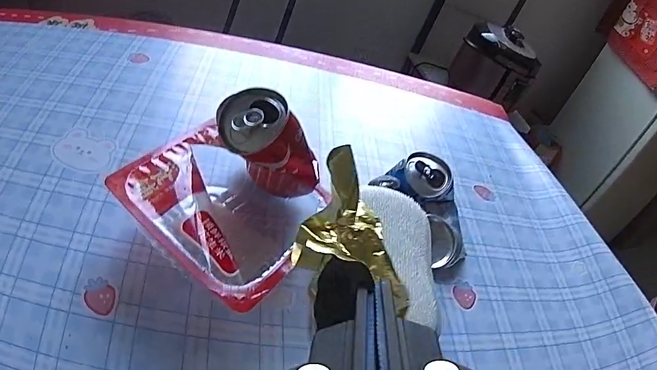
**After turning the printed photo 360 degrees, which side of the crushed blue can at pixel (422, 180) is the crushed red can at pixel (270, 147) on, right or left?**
Left.

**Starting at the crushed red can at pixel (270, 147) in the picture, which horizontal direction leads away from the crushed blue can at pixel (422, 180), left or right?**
Left.

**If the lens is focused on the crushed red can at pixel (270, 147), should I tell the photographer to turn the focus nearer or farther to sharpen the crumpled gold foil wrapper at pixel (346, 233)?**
Nearer.

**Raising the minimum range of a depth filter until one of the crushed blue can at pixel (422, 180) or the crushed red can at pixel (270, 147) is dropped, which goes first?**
The crushed red can.

